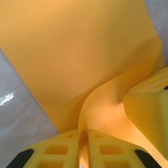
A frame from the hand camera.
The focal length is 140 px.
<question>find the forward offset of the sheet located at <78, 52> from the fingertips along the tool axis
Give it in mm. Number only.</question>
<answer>16</answer>
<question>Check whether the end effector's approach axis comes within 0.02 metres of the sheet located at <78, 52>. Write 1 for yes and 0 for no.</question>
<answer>0</answer>
